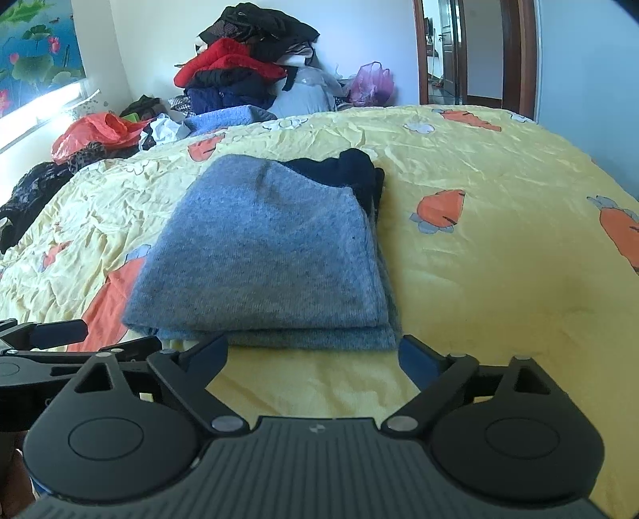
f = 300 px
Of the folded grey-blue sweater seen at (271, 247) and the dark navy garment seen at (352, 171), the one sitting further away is the dark navy garment.
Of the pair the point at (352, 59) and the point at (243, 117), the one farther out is the point at (352, 59).
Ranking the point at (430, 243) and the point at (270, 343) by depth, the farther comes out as the point at (430, 243).
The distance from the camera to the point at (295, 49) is 64.8in.
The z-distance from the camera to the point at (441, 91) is 132.1in.
